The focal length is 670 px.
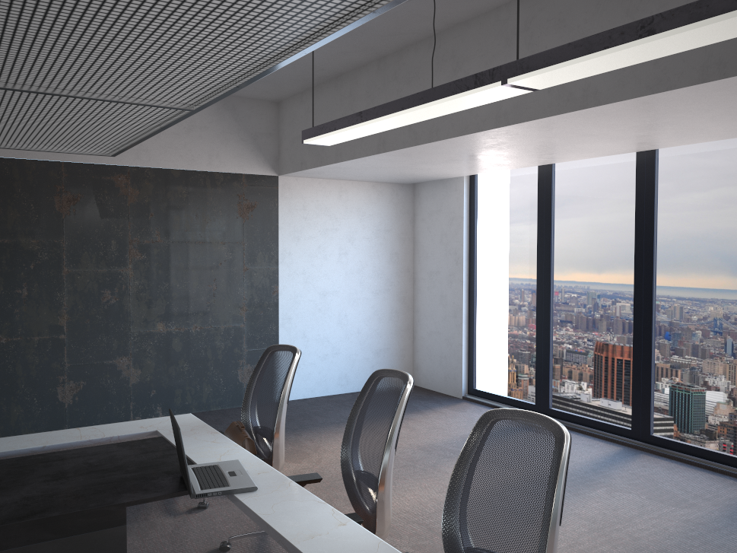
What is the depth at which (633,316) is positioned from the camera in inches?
233

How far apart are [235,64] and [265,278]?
17.7ft

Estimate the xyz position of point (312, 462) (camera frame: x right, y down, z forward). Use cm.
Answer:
(-45, 150, 546)

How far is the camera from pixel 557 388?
6691 mm

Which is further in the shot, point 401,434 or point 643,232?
point 401,434

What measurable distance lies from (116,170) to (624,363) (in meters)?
5.12

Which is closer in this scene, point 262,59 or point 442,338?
point 262,59

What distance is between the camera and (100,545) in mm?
2214

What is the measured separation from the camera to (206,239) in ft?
23.3

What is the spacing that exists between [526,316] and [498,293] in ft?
1.56

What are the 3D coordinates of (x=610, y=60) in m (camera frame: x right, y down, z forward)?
(0.94, -0.84, 2.61)

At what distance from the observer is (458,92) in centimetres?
326

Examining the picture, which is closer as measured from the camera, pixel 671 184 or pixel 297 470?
pixel 297 470

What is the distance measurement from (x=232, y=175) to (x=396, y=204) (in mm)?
2152

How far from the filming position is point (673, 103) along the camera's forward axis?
148 inches

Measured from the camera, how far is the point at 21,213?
6.18 metres

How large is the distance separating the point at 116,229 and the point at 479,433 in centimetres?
523

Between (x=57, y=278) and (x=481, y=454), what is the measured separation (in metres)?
5.27

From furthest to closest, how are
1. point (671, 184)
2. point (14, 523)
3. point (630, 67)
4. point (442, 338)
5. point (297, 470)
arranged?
1. point (442, 338)
2. point (671, 184)
3. point (297, 470)
4. point (630, 67)
5. point (14, 523)

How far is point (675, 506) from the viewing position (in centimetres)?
452

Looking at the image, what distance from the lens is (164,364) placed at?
6925mm

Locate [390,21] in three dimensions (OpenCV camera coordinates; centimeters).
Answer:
(16, -182, 483)

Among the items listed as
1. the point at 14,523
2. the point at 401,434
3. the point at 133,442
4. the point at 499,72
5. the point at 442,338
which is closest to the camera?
the point at 14,523
